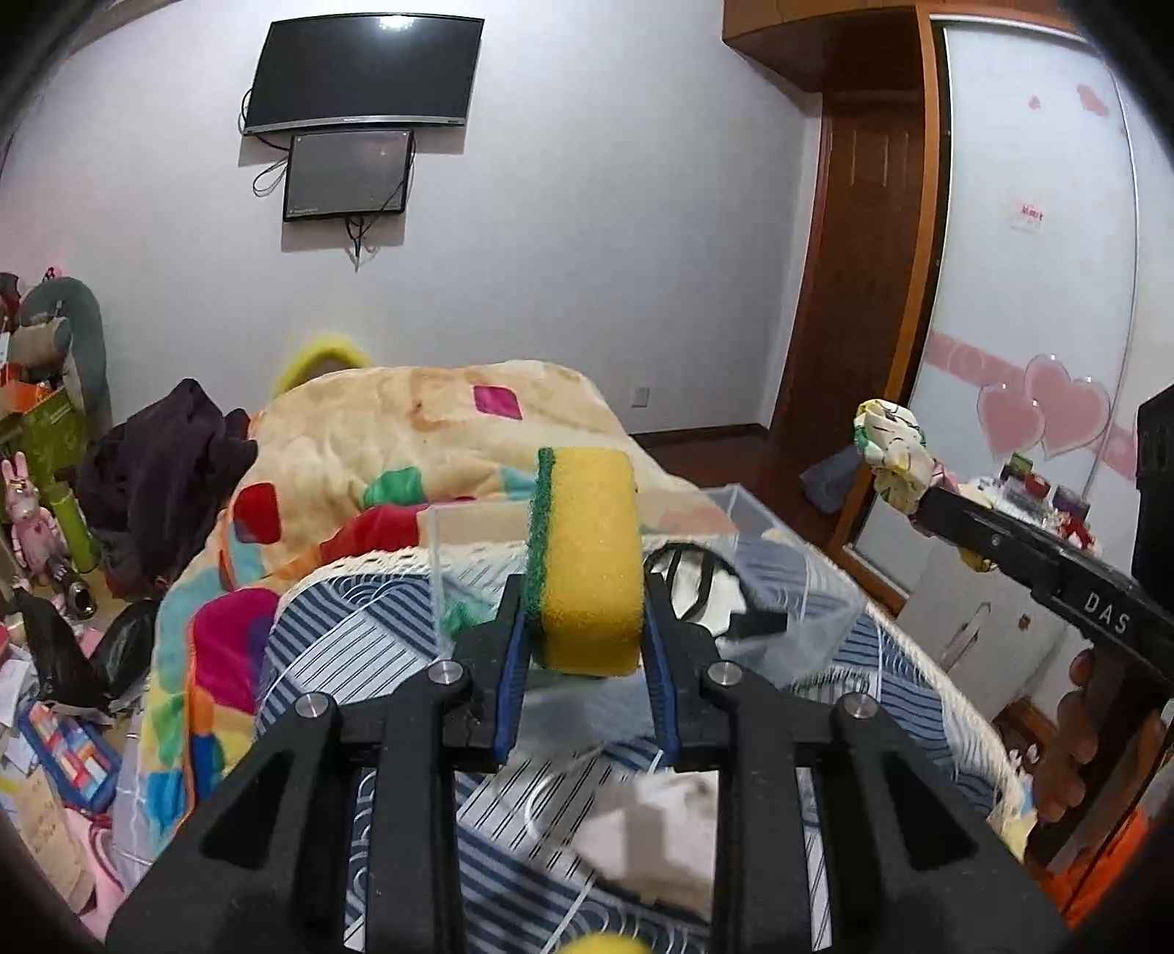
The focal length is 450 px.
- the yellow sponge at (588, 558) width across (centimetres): 2.8
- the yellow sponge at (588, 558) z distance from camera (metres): 0.110
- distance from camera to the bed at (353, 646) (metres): 0.251
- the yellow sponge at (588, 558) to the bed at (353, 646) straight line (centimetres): 22.7
